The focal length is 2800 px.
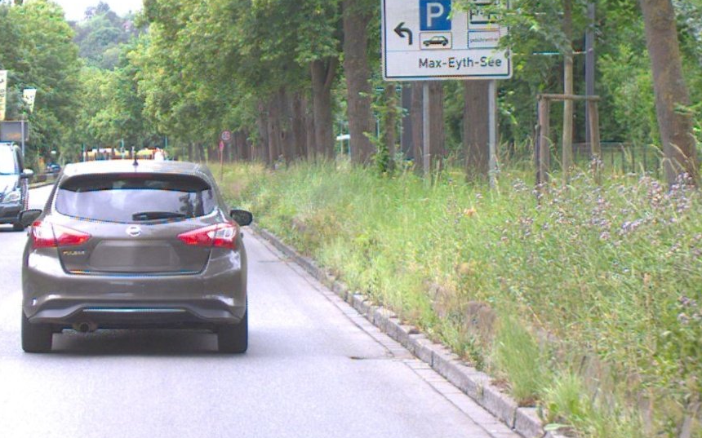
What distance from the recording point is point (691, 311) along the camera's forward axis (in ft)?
42.7

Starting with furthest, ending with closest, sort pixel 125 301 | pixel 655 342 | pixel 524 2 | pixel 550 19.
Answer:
1. pixel 524 2
2. pixel 550 19
3. pixel 125 301
4. pixel 655 342

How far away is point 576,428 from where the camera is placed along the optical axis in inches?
567

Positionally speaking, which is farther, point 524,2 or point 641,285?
point 524,2

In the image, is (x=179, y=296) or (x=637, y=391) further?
(x=179, y=296)

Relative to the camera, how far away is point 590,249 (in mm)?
18138

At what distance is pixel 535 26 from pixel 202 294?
1146 centimetres

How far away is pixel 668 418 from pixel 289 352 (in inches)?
367

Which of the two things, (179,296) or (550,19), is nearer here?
(179,296)

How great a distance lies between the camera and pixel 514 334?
59.8 feet

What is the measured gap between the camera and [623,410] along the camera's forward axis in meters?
13.3

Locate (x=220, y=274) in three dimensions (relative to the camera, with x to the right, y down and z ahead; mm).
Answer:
(-964, 407, 20692)

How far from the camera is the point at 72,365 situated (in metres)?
20.2

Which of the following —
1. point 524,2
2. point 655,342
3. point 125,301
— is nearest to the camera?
point 655,342

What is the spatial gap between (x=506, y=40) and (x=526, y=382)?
20.4 m

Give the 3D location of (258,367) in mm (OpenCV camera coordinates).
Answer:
(-673, 1073, 20313)

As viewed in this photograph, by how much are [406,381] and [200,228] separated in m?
2.33

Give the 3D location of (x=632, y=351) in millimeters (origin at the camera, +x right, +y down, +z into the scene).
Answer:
(1504, 710, 15122)

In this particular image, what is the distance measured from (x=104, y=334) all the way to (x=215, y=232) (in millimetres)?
1137

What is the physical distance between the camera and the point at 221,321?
20729 mm

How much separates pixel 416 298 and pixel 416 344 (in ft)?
7.00

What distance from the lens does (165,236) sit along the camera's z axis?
68.1 ft

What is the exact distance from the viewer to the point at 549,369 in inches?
626
